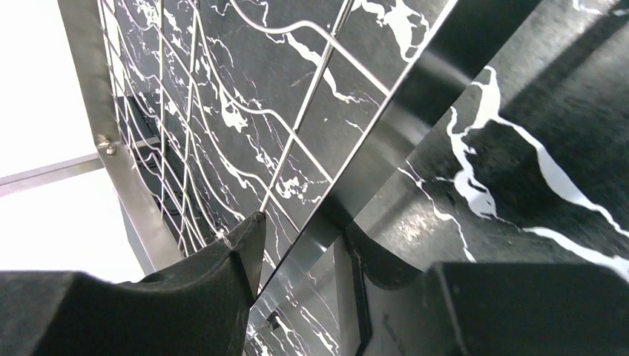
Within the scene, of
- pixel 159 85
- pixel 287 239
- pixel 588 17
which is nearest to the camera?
pixel 588 17

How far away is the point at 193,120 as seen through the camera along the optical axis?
320 millimetres

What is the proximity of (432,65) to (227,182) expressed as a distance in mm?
247

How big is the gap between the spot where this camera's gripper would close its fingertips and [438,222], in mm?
63

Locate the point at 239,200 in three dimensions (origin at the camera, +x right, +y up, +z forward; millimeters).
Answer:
(-70, -18, 299)

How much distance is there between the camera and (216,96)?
266 millimetres

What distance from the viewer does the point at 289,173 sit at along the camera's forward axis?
0.219m

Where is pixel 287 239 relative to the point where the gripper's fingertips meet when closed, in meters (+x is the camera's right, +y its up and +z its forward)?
(-0.014, -0.028, 0.103)

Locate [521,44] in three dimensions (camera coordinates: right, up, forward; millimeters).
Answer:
(63, 42, 97)

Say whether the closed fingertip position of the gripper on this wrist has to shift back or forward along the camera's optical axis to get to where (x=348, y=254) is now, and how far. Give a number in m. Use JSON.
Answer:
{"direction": "back", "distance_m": 0.053}

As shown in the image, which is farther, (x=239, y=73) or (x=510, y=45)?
(x=239, y=73)

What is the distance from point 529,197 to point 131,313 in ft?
0.392

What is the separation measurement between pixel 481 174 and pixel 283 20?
5.06 inches

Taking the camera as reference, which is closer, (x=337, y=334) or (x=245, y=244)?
(x=245, y=244)

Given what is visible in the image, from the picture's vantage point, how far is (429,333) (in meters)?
0.041

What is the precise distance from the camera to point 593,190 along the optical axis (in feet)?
0.314

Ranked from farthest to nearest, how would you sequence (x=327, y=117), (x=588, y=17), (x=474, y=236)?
(x=327, y=117) → (x=474, y=236) → (x=588, y=17)

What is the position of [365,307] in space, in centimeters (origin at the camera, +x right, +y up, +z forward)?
(1.1, -2.7, 6.9)

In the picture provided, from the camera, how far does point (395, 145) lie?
114 mm

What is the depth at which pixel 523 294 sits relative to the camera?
1.24 inches

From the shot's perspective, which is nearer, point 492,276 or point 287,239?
point 492,276

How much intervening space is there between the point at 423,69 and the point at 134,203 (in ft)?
1.434

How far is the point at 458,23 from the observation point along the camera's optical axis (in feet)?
0.280

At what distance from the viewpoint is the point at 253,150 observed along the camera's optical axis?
0.815 ft

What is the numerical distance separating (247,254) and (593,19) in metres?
0.120

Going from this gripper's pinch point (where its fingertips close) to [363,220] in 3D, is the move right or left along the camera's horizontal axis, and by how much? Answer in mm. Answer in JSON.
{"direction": "right", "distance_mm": 35}

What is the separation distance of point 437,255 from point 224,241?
0.097 meters
